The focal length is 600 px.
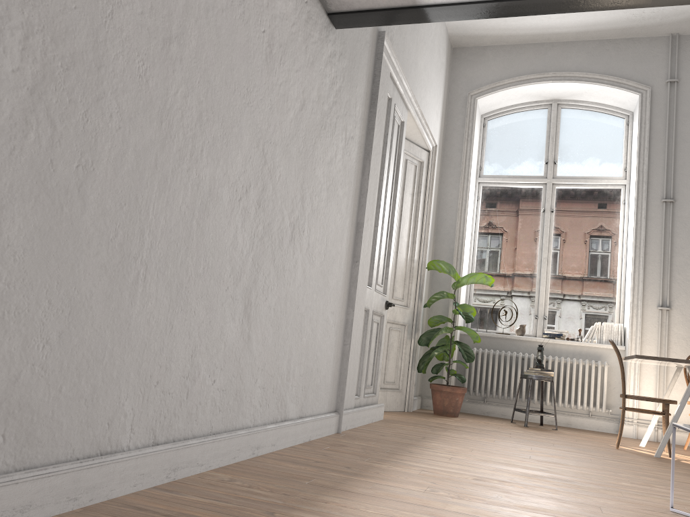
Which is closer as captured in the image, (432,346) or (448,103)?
(432,346)

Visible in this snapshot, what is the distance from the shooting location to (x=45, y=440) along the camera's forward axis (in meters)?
1.67

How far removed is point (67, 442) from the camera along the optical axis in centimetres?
175

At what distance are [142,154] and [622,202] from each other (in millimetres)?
6380

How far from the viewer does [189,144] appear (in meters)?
2.24

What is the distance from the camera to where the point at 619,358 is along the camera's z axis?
5.08 meters

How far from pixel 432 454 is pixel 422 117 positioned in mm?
3498

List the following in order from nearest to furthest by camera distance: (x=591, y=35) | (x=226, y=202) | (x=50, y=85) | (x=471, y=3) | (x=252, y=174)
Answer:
1. (x=50, y=85)
2. (x=226, y=202)
3. (x=252, y=174)
4. (x=471, y=3)
5. (x=591, y=35)

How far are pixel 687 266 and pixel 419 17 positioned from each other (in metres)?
4.50

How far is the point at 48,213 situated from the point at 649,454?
493 cm

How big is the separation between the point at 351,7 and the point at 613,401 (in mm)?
5153

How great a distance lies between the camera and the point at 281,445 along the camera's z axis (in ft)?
10.4

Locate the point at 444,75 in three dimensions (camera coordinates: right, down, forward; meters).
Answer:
(1.18, -2.23, 7.08)

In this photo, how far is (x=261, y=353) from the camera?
2.92 m

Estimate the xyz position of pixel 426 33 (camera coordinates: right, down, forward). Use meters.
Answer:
(0.82, -2.32, 6.00)

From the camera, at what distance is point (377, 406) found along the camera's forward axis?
4957 mm

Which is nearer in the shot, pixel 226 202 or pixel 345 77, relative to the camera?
pixel 226 202

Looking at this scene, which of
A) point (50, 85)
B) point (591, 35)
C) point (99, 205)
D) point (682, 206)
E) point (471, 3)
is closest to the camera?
point (50, 85)

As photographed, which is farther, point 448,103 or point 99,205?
point 448,103

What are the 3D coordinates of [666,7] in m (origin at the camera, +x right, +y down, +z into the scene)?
(3.35, -2.67, 6.22)

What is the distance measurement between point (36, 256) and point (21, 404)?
40cm

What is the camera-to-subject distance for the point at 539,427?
6.10 meters

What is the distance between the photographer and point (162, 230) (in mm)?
2123
